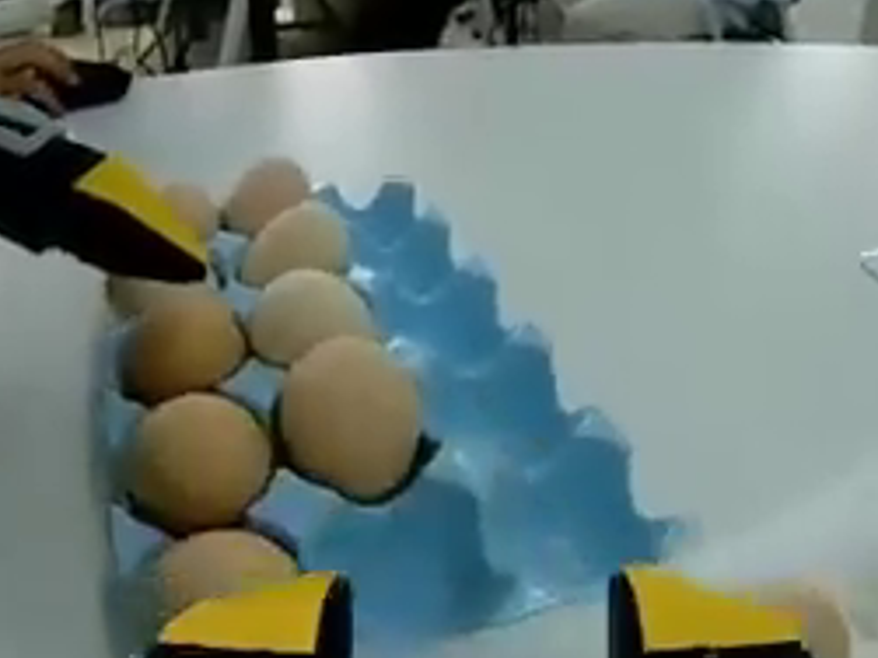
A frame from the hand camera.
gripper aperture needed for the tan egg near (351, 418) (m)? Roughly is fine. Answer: ~0.04m
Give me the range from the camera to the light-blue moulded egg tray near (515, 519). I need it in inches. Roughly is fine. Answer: ~8in
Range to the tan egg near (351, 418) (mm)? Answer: ~192mm
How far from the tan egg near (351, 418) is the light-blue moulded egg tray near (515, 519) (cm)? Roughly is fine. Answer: ~5cm
